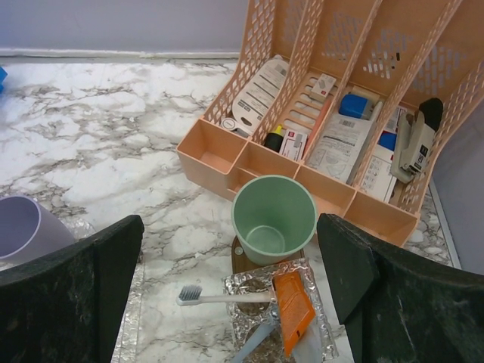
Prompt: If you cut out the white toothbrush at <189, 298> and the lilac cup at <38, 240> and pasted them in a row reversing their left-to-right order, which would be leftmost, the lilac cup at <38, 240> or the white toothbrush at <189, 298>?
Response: The white toothbrush.

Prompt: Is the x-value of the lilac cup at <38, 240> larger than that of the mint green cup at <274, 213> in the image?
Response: No.

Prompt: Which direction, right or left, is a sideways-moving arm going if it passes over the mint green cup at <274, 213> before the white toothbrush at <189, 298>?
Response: Left.

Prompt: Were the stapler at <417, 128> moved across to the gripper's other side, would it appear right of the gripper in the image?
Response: No.

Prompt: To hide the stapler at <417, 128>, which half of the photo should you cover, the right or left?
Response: Right.

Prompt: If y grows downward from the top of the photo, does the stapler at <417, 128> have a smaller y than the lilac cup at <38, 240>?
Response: Yes.

